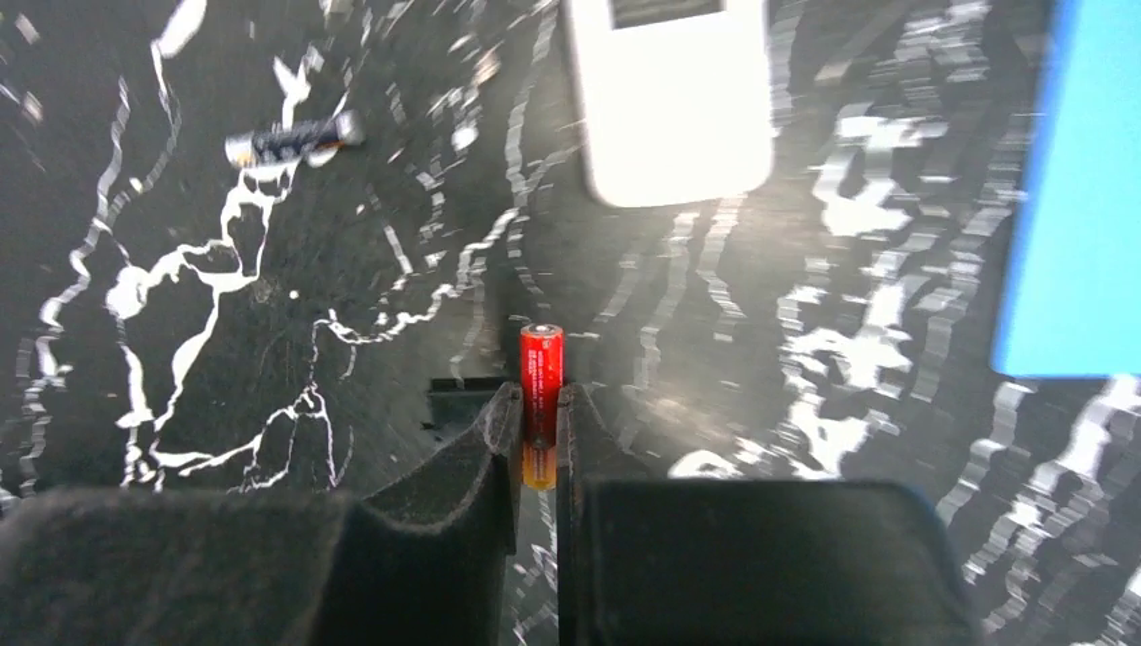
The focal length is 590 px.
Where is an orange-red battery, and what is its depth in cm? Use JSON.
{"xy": [540, 342], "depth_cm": 14.2}
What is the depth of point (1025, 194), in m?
0.199
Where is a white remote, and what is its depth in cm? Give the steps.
Pixel: (672, 54)
Endpoints: (578, 104), (770, 95)
Apparent size = √((770 - 578)² + (104 - 95)²) = 192 px
Real size ≈ 5.8 cm
Distance from the camera = focal length × real size / apparent size = 590 × 5.8 / 192 = 17.8 cm
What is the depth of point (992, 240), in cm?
20.4
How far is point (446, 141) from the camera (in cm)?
19.2
